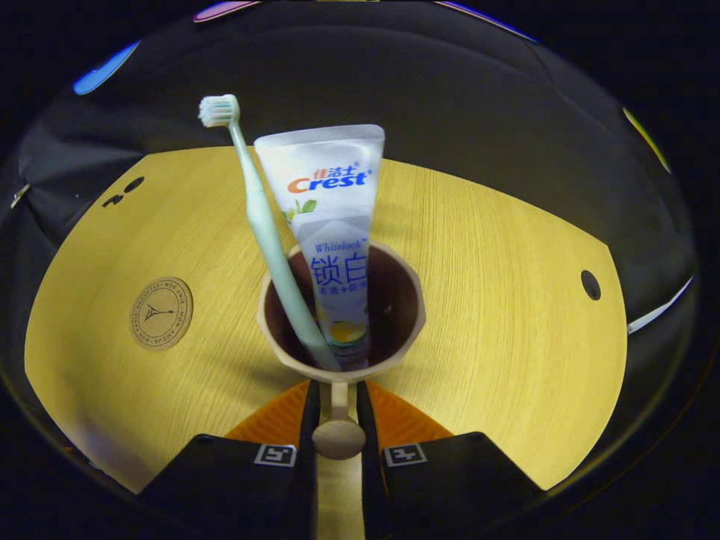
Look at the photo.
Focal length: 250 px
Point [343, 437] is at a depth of 7 centimeters.
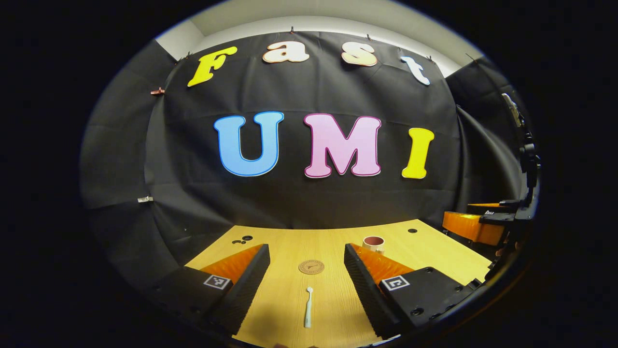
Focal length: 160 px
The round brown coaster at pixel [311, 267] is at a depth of 45 centimeters.
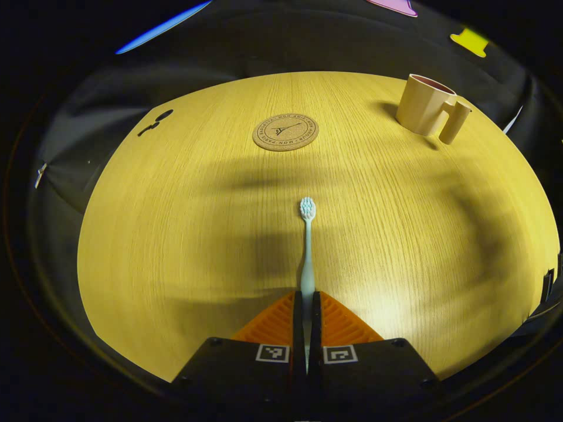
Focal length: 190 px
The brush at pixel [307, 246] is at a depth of 15 centimeters.
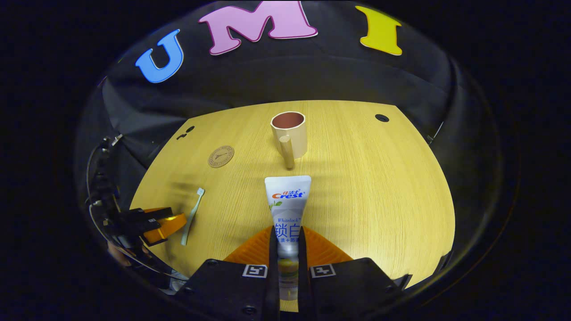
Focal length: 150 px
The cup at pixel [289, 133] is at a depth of 29 centimeters.
